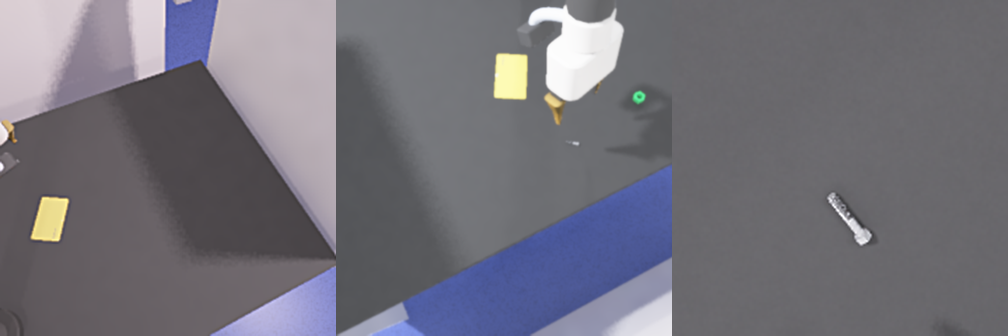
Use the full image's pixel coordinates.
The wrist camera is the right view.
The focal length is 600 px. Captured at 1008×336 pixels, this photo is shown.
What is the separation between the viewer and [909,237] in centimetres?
19.6

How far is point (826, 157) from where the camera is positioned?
0.601ft

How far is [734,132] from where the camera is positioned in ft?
0.595

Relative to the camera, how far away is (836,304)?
0.703 feet

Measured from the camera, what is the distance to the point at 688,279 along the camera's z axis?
215 mm
